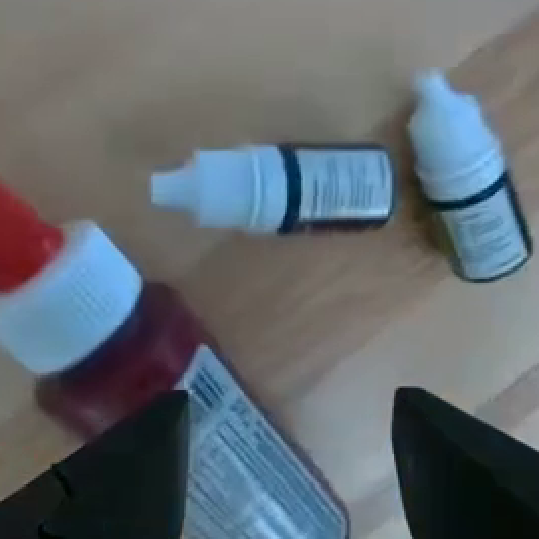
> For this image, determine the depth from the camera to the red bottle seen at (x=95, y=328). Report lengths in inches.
5 in
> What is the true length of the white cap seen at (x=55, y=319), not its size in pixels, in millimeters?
26 mm
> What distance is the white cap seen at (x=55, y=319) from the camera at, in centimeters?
11 cm
